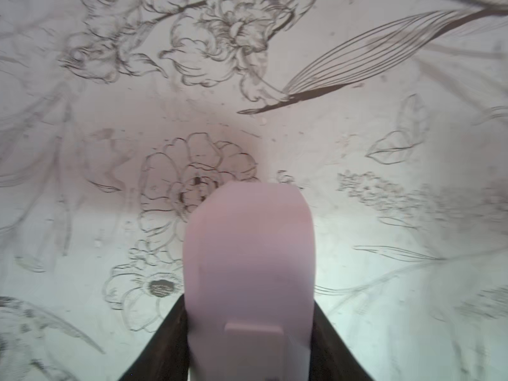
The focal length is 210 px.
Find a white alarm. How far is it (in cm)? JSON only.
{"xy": [250, 250], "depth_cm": 7.2}
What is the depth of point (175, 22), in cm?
18.4
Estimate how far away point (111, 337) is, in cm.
18.8
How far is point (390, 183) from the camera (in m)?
0.189
